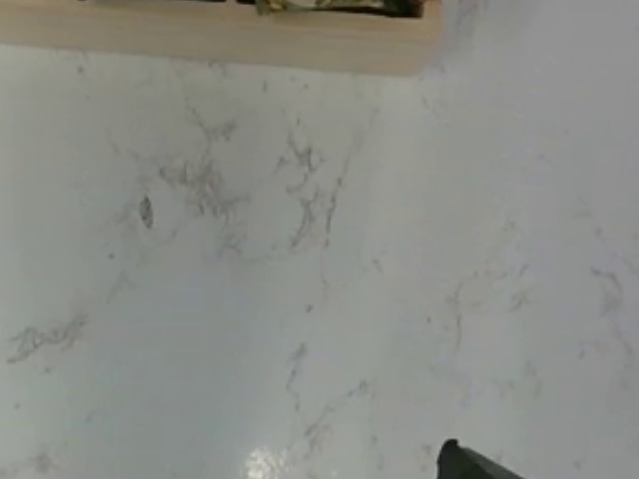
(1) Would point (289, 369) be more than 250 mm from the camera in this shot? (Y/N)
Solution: Y.
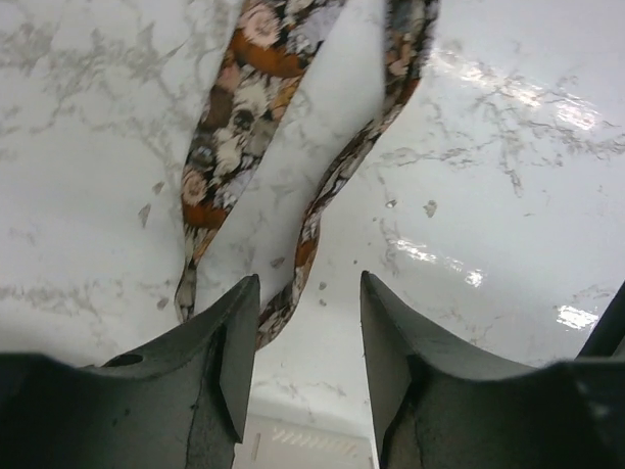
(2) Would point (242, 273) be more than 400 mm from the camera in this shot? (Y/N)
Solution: N.
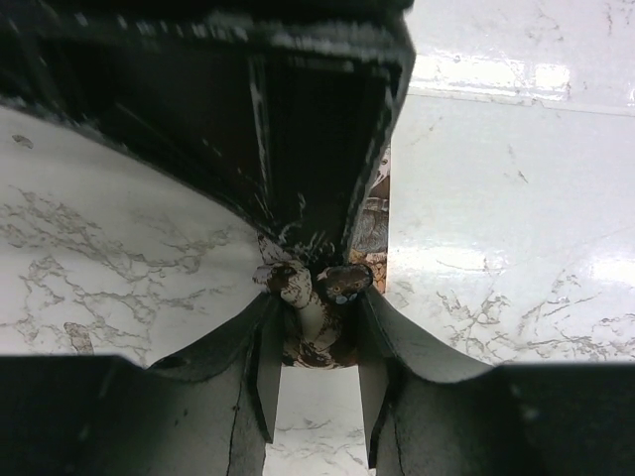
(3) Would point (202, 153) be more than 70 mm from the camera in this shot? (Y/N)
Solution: Y.
